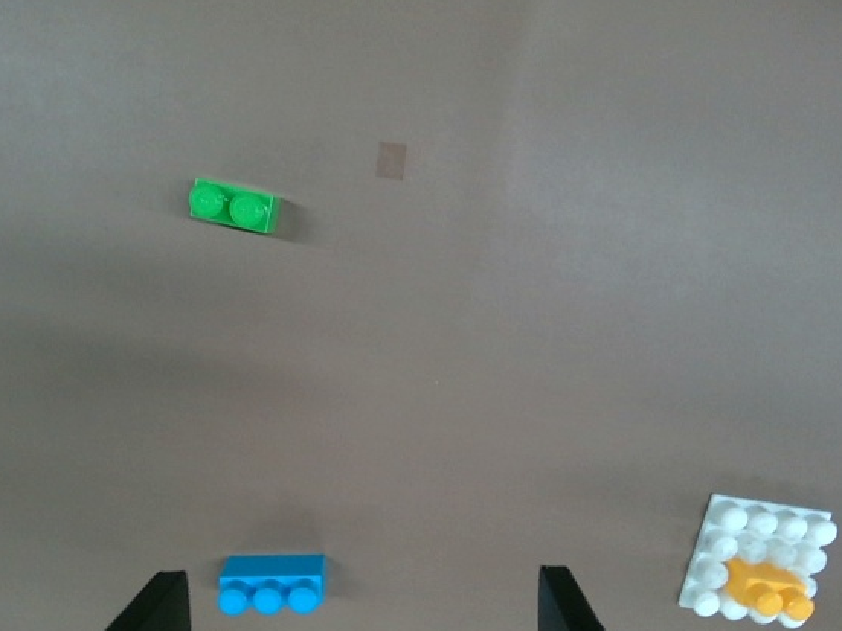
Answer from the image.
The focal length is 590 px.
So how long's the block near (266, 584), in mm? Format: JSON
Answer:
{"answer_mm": 95}
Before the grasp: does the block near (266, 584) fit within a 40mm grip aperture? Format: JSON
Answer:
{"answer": false}
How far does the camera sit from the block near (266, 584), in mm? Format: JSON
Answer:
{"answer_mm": 544}
